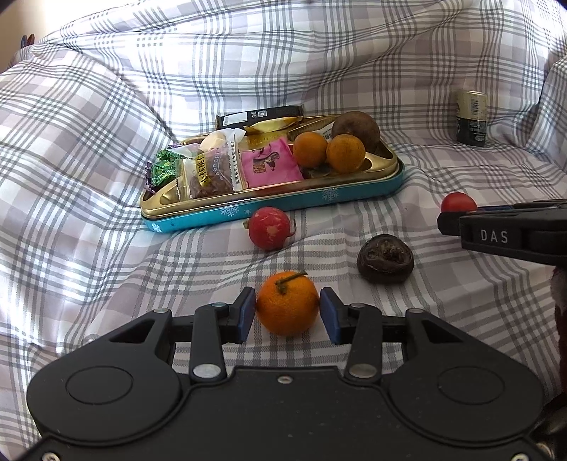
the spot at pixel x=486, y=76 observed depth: 0.286 m
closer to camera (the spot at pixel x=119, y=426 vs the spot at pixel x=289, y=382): The spot at pixel x=119, y=426
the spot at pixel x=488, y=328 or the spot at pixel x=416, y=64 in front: The spot at pixel x=488, y=328
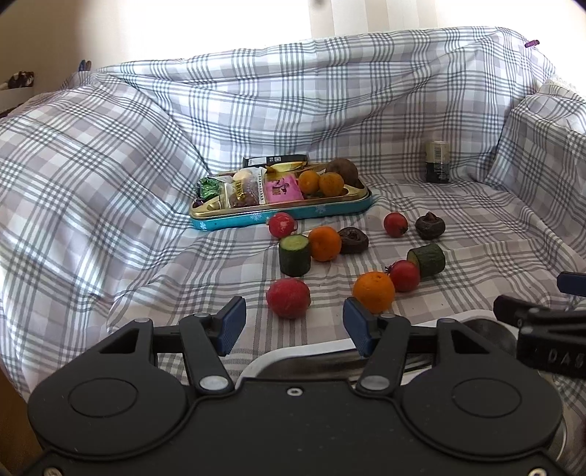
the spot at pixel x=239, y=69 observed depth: 0.469 m
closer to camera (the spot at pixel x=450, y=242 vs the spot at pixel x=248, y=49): The spot at pixel x=450, y=242
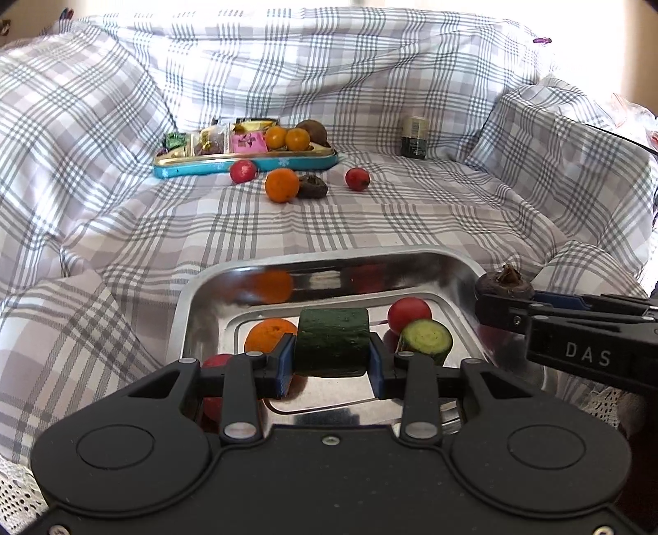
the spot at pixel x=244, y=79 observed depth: 0.501 m
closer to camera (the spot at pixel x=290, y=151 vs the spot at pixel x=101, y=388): The spot at pixel x=101, y=388
